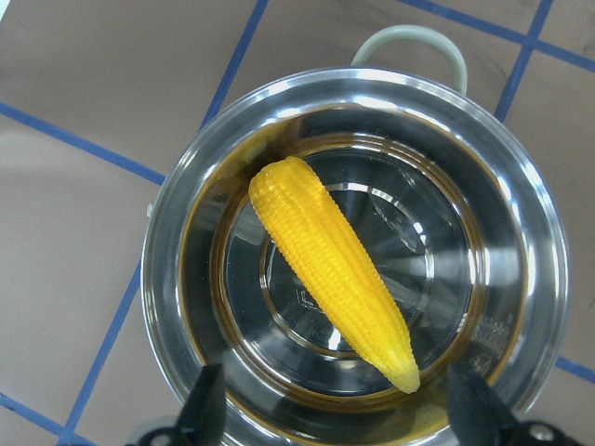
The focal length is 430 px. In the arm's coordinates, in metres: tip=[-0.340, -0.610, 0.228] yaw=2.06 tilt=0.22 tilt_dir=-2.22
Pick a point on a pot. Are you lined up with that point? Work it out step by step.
Pot: at (444, 200)
Where the gripper would land: (337, 328)
Gap right in the picture ≈ 0.078 m
Gap up in the picture ≈ 0.087 m
Picture right, in the arm's axes = (cos(yaw), sin(yaw)) = (cos(2.06), sin(2.06)) = (-0.470, 0.883)
Picture up, in the arm's axes = (-sin(yaw), cos(yaw)) = (-0.883, -0.470)
Move = gap right × picture right + gap up × picture up = 0.078 × (-0.470, 0.883) + 0.087 × (-0.883, -0.470) = (-0.113, 0.028) m
Goal = tip + move = (-0.340, -0.610) + (-0.113, 0.028) = (-0.453, -0.582) m
Distance to move = √((-0.113)² + 0.028²) = 0.116 m
Lined up (within 0.02 m)? 0.116 ≥ 0.02, so no
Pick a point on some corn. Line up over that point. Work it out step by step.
Corn: at (314, 237)
Where the gripper would land: (337, 328)
Gap right in the picture ≈ -0.013 m
Gap up in the picture ≈ 0.060 m
Picture right, in the arm's axes = (cos(yaw), sin(yaw)) = (cos(2.06), sin(2.06)) = (-0.470, 0.883)
Picture up, in the arm's axes = (-sin(yaw), cos(yaw)) = (-0.883, -0.470)
Move = gap right × picture right + gap up × picture up = -0.013 × (-0.470, 0.883) + 0.060 × (-0.883, -0.470) = (-0.047, -0.040) m
Goal = tip + move = (-0.340, -0.610) + (-0.047, -0.040) = (-0.387, -0.650) m
Distance to move = √((-0.047)² + (-0.040)²) = 0.062 m
Already lined up (within 0.02 m)? 0.062 ≥ 0.02, so no
